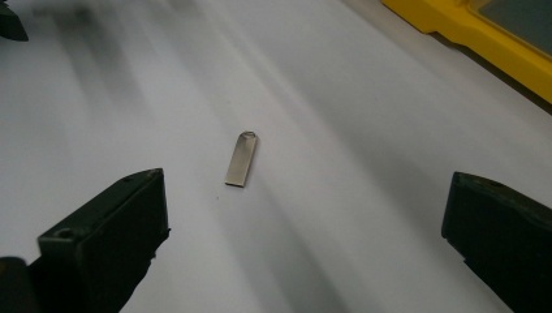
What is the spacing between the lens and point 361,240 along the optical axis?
156 millimetres

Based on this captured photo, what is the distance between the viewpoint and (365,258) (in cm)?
15.2

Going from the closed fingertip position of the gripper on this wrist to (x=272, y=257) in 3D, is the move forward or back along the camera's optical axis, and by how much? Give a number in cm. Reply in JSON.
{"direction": "forward", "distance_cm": 4.4}

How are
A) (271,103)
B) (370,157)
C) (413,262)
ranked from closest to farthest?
(413,262), (370,157), (271,103)

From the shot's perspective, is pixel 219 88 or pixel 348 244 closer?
pixel 348 244

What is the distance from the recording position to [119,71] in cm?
23.8

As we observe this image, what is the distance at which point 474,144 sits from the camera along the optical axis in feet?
0.580

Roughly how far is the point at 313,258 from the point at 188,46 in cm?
20.1

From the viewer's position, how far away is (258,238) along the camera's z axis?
162 mm

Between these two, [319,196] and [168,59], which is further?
[168,59]

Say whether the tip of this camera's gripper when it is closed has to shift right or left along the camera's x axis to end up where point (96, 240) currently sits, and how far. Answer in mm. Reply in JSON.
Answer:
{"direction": "left", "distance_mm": 45}

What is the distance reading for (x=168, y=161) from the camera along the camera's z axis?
0.192 meters

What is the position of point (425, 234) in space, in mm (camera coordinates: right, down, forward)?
(82, 43, 155)

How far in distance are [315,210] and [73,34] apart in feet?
0.920

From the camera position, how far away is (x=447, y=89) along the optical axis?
0.649 feet

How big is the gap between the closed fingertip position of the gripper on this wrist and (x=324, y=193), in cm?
6.4

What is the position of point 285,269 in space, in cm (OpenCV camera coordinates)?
(0.6, 6.1, 15.3)

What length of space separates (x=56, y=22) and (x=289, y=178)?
0.287 m

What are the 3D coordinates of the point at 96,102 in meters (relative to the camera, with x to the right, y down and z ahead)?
(-0.142, -0.043, 0.224)

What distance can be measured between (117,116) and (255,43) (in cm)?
12.4

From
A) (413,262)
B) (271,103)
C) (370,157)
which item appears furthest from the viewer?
(271,103)

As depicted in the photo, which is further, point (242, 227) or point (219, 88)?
point (219, 88)

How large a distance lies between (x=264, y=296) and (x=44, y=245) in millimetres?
117

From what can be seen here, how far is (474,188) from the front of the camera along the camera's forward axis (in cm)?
7.7

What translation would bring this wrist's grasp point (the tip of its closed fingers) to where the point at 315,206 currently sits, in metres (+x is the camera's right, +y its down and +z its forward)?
(0.015, 0.023, 0.055)

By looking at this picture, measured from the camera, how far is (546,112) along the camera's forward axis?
182mm

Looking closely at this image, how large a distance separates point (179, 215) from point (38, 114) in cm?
15.6
